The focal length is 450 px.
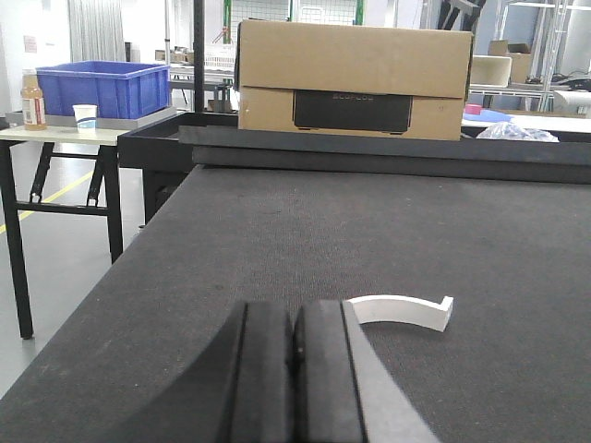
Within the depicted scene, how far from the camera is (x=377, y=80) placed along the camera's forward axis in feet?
3.01

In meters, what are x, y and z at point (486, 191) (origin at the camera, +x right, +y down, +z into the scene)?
(0.371, -0.016, 0.845)

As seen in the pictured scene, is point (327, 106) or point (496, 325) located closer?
point (496, 325)

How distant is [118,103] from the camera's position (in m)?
1.48

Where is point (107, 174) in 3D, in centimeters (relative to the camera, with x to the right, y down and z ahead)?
(-52.7, -7.5, 135.9)

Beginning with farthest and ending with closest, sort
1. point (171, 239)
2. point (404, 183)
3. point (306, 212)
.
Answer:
point (404, 183) → point (306, 212) → point (171, 239)

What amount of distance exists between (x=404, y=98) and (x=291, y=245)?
1.650 ft

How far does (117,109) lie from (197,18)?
0.56m

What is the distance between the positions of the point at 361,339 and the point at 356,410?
0.02m

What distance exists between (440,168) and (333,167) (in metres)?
0.22

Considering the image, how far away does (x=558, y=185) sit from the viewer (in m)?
0.92

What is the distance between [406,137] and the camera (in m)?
0.94

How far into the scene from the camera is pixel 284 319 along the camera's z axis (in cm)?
10.0

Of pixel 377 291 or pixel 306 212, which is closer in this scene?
pixel 377 291

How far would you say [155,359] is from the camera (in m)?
0.36

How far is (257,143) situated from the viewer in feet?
3.02

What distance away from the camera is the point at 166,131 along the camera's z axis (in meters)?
1.61

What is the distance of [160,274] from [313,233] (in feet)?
0.70

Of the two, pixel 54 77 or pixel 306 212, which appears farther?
pixel 54 77

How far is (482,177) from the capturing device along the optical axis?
37.20 inches

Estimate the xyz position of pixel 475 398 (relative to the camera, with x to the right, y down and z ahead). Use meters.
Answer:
(0.135, 0.141, 0.326)

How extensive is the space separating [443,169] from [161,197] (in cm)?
86.1

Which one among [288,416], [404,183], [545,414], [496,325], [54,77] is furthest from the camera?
[54,77]
